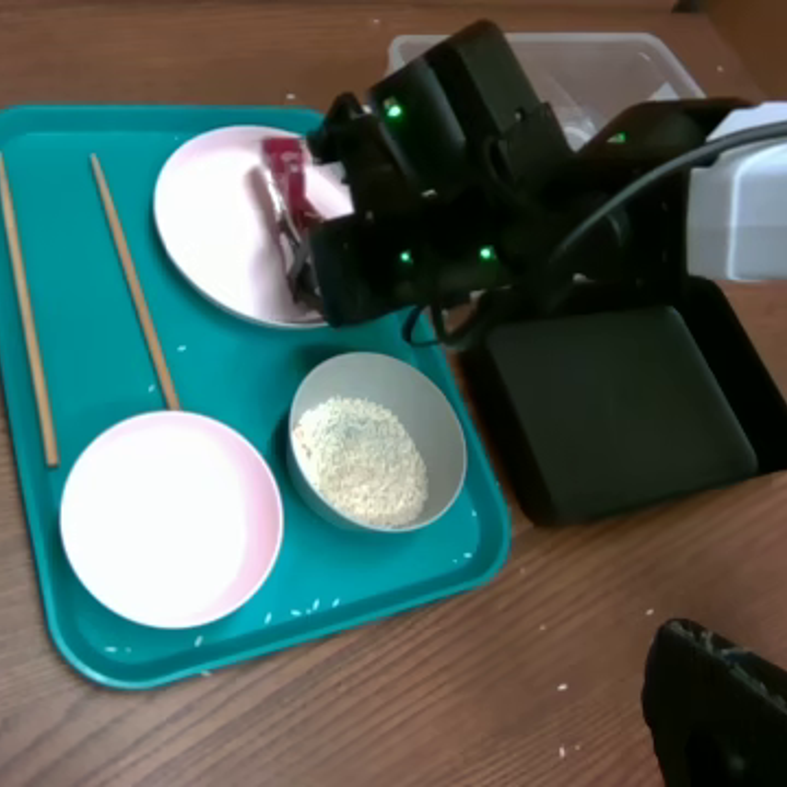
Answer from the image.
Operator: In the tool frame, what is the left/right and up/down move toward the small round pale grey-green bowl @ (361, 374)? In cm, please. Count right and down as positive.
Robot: (3.6, 12.8)
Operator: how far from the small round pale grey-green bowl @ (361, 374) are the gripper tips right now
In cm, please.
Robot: 39.1
